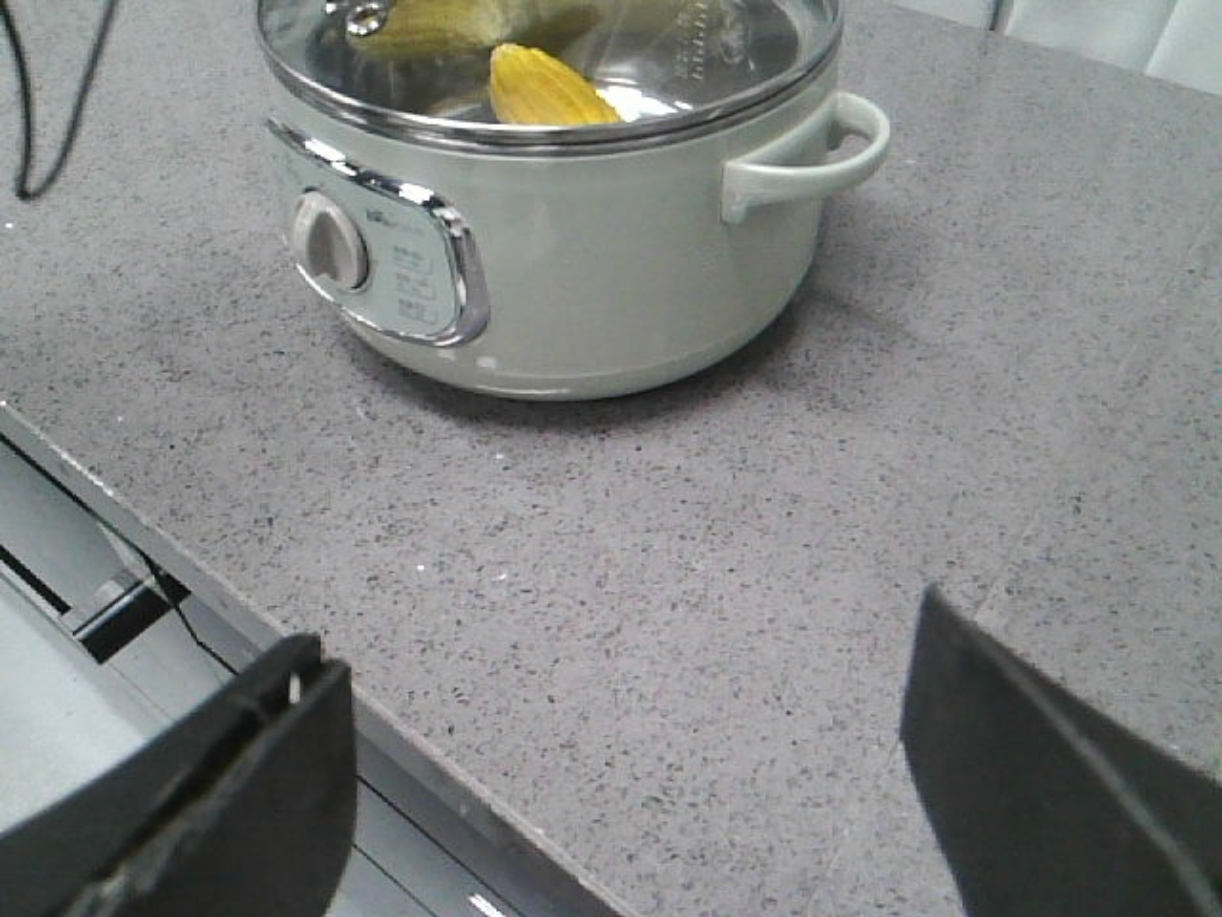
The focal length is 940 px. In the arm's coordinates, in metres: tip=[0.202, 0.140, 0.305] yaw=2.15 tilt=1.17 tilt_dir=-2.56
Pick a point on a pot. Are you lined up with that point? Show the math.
Pot: at (510, 258)
Going straight down, the gripper lands: below the image
Error right in the image: about -0.040 m
Error up in the image: about 0.228 m
Image right, in the arm's axes = (cos(yaw), sin(yaw)) = (cos(2.15), sin(2.15)) = (-0.547, 0.837)
Image up, in the arm's axes = (-sin(yaw), cos(yaw)) = (-0.837, -0.547)
Move = error right * image right + error up * image up = -0.040 * (-0.547, 0.837) + 0.228 * (-0.837, -0.547) = (-0.169, -0.158) m
Target = tip + move = (0.202, 0.140) + (-0.169, -0.158) = (0.033, -0.018) m
Distance to move = sqrt((-0.169)^2 + (-0.158)^2) = 0.231 m
Lined up (within 0.02 m)? 0.231 >= 0.02, so no
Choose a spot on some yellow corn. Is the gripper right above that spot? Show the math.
Yellow corn: at (537, 86)
Going straight down, the gripper lands: below the image
Error right in the image: about -0.036 m
Error up in the image: about 0.362 m
Image right, in the arm's axes = (cos(yaw), sin(yaw)) = (cos(2.15), sin(2.15)) = (-0.547, 0.837)
Image up, in the arm's axes = (-sin(yaw), cos(yaw)) = (-0.837, -0.547)
Move = error right * image right + error up * image up = -0.036 * (-0.547, 0.837) + 0.362 * (-0.837, -0.547) = (-0.283, -0.228) m
Target = tip + move = (0.202, 0.140) + (-0.283, -0.228) = (-0.081, -0.088) m
Distance to move = sqrt((-0.283)^2 + (-0.228)^2) = 0.363 m
Lined up (within 0.02 m)? 0.363 >= 0.02, so no
